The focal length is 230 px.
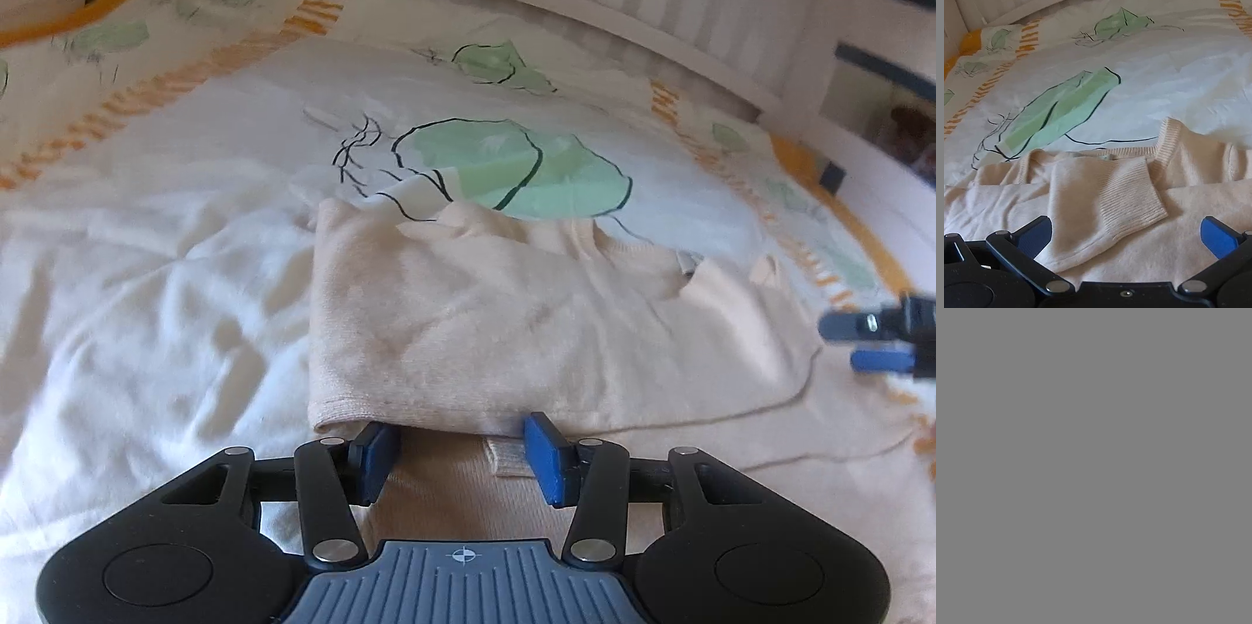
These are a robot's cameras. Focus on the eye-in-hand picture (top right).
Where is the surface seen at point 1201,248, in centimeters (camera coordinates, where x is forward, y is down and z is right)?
(13.1, 6.3, 6.7)

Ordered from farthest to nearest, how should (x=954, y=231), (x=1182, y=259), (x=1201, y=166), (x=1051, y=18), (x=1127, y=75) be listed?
(x=1051, y=18), (x=1127, y=75), (x=954, y=231), (x=1201, y=166), (x=1182, y=259)

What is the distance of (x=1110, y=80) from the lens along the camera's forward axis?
1.279ft

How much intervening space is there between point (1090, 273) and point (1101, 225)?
0.039 meters

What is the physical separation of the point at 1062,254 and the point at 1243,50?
1.483ft

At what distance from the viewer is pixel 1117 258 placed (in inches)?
6.03

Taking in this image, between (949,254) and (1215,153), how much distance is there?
0.206 meters

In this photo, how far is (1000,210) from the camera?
0.241m

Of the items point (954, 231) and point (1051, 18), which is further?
point (1051, 18)

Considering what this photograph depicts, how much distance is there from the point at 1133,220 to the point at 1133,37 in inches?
22.25

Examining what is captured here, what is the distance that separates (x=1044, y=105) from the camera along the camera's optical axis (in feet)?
1.453

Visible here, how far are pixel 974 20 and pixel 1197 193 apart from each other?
1465 mm

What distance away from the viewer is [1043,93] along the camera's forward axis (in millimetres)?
493

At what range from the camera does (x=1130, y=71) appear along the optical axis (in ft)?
1.294

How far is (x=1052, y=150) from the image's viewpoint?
30.0 cm

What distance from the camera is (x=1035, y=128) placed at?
369 mm

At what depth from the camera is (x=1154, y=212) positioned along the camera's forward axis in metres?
0.165

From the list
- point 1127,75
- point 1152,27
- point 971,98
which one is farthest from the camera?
point 971,98

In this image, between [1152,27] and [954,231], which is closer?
[954,231]

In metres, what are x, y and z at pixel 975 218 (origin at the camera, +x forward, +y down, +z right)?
(0.247, 0.076, -0.153)

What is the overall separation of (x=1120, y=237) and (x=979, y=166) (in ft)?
0.938

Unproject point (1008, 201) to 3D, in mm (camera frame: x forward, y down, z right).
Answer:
(248, 53, -103)

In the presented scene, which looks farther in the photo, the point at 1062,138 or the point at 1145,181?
the point at 1062,138
